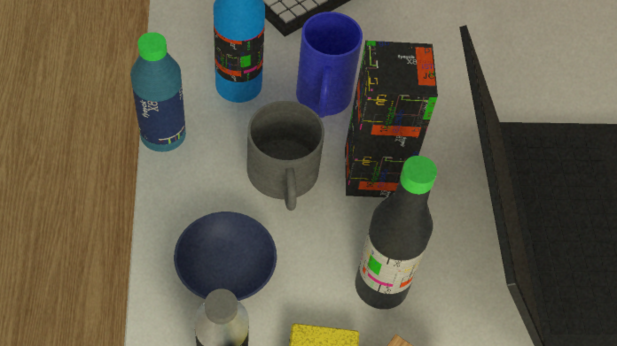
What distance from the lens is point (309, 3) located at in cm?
113.5

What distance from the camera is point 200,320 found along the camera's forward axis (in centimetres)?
77.7

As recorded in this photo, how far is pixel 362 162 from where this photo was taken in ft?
3.041

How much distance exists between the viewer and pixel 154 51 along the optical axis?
0.875 meters

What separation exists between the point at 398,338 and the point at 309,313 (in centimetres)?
11.3

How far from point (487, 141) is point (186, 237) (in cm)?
34.1

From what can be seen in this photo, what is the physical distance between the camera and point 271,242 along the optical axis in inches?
35.92

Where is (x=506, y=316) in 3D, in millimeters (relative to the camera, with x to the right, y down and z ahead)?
(218, 158, 915)

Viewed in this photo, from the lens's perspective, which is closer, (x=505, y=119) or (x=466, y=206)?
(x=466, y=206)

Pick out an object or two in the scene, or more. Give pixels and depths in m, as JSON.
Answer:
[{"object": "bottle", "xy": [238, 32], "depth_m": 0.946}, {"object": "box", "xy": [388, 115], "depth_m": 0.855}, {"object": "bowl", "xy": [225, 255], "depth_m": 0.926}, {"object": "mug", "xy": [285, 142], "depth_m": 1.019}]

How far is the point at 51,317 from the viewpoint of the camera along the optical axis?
1.661 meters

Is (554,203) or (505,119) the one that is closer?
(554,203)

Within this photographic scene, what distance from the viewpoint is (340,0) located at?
114.9cm

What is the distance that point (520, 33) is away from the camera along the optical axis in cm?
115.7

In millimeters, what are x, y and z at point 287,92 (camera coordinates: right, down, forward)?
(-27, -104, 1068)

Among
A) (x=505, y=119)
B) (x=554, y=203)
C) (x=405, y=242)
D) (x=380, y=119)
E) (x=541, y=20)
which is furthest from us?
(x=541, y=20)

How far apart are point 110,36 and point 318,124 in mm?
1277

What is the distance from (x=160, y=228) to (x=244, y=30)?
0.246 m
